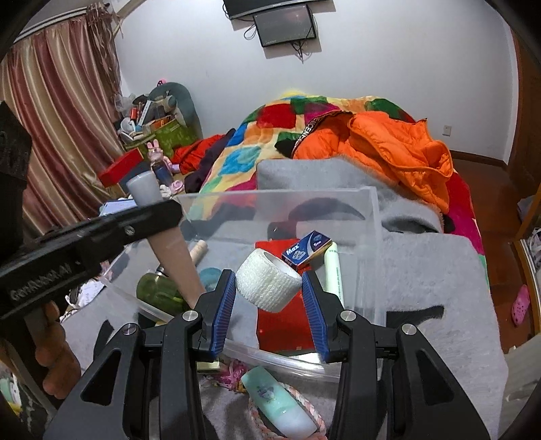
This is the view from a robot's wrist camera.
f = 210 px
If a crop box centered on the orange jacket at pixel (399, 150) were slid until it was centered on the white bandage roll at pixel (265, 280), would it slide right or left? Left.
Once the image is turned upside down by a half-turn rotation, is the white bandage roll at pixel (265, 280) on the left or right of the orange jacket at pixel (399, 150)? Right.
